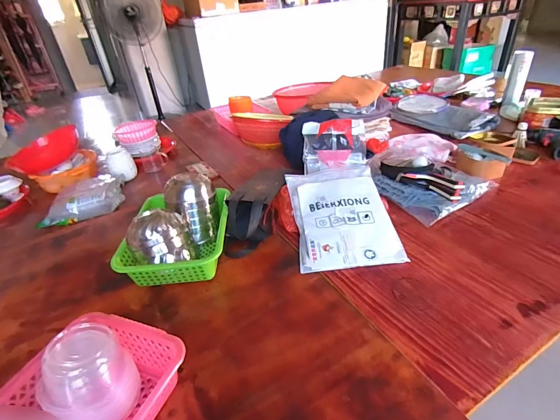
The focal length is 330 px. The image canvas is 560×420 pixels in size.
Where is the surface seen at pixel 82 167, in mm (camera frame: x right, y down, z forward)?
(-722, -154, 1204)

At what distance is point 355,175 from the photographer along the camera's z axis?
0.878 m

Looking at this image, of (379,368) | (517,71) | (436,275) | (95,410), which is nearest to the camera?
(95,410)

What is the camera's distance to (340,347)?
0.545m

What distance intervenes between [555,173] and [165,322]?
1.097 meters

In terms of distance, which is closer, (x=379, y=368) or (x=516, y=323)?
(x=379, y=368)

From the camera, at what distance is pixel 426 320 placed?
58.1 centimetres

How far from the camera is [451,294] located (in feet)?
2.060

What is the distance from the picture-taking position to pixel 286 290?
65.9 centimetres

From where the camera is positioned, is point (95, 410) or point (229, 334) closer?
point (95, 410)

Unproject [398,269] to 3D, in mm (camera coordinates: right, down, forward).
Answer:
(245, 124, 680)

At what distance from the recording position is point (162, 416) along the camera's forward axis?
0.474 meters

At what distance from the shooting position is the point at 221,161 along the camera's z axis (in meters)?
1.271

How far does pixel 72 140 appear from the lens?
3.782ft

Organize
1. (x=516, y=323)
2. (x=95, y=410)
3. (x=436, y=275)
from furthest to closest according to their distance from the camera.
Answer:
(x=436, y=275)
(x=516, y=323)
(x=95, y=410)

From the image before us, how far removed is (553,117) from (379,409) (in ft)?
3.999

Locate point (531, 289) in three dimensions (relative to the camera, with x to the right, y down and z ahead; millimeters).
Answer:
(470, 149, 615)

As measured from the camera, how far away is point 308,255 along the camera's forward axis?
2.345 feet

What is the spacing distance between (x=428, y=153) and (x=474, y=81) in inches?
31.79

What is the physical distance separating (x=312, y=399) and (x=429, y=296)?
0.987 ft

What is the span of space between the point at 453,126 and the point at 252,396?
1229mm

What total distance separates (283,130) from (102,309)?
0.719m

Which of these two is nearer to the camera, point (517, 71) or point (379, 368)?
point (379, 368)
